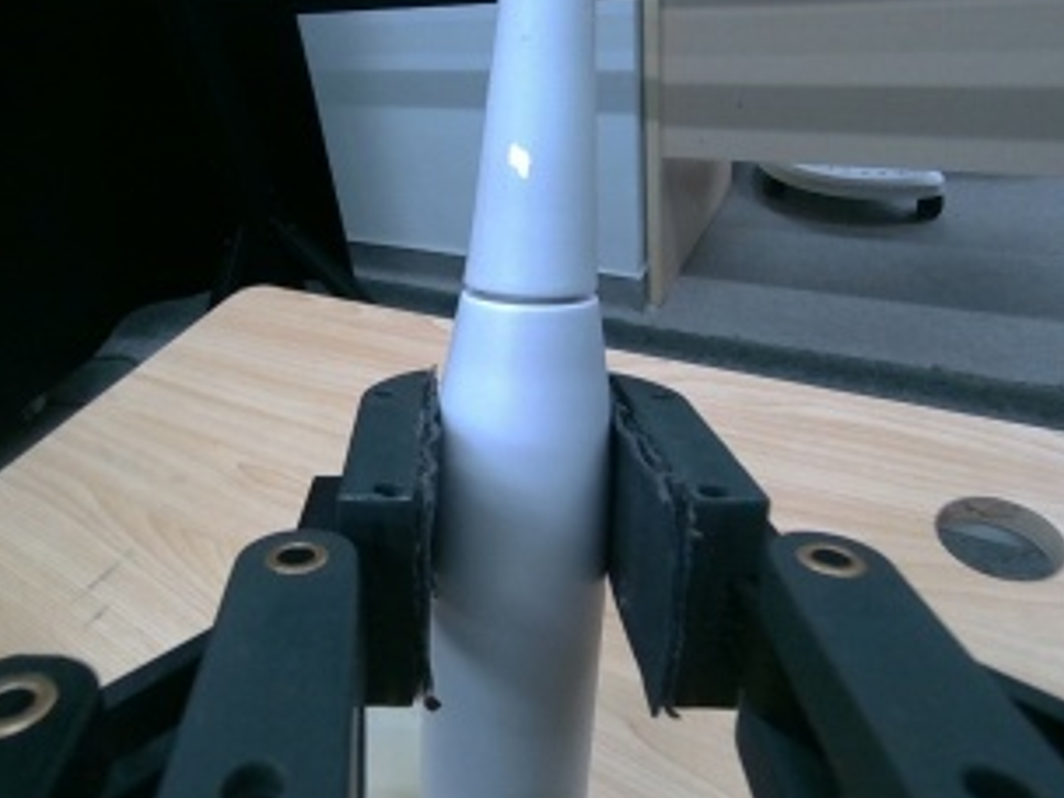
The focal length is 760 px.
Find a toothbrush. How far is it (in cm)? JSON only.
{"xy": [526, 425], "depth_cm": 8.9}
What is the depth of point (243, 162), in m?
1.300
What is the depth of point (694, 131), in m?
1.246
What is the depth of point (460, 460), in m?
0.092
